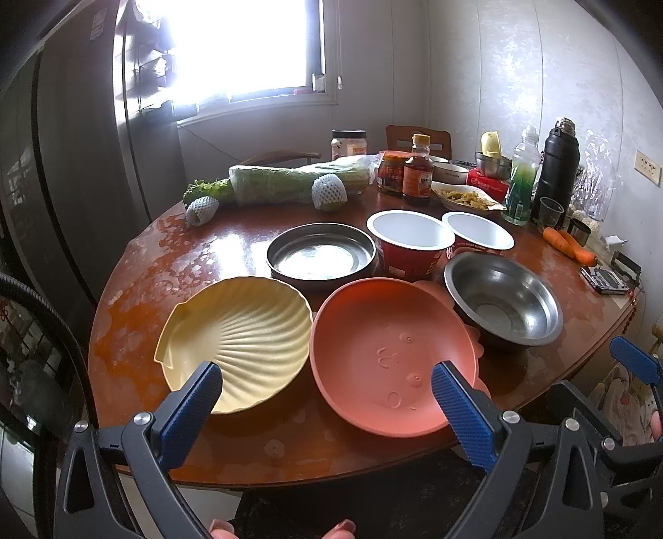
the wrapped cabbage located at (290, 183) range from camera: 45.3 centimeters
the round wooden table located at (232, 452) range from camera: 14.6 centimeters
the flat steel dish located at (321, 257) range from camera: 33.6 centimeters
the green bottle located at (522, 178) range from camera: 38.7 centimeters
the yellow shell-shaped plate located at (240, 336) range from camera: 22.6 centimeters
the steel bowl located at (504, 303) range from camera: 25.5 centimeters
